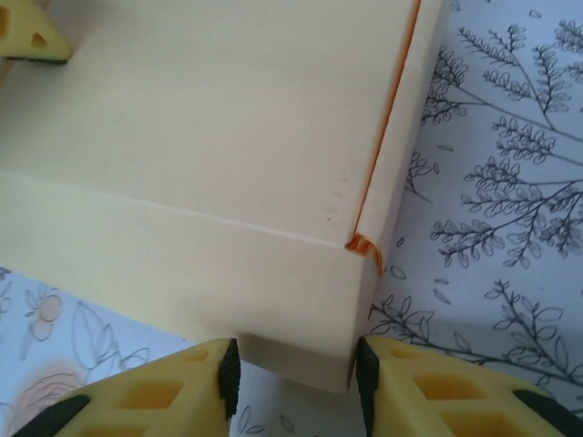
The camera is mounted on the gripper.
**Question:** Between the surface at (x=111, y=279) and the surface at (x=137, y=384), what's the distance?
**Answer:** ~0.054 m

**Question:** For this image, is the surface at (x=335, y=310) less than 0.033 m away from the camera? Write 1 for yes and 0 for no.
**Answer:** 0

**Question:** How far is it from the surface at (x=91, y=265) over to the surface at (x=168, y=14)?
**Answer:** Close to 0.086 m.

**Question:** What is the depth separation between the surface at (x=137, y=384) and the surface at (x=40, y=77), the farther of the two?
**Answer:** Approximately 0.054 m.

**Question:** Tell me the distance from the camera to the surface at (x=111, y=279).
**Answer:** 0.112 m or so.

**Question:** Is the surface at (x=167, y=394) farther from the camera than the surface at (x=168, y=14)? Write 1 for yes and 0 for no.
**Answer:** 0

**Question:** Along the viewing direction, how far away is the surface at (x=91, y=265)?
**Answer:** Depth: 0.113 m.

